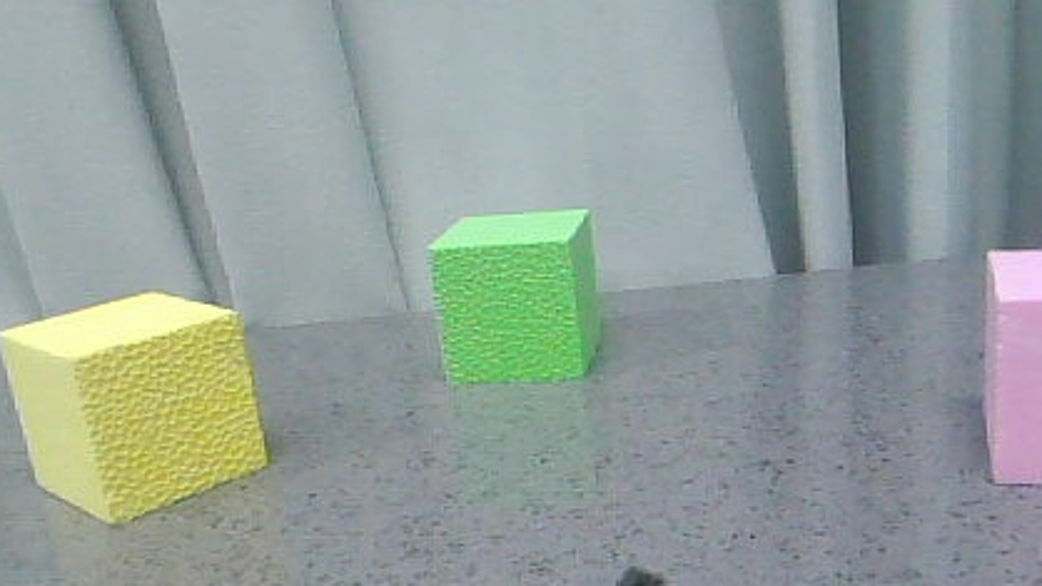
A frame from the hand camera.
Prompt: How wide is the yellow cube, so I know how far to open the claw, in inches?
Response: about 3.4 inches

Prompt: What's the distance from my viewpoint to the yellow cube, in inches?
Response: about 16.2 inches

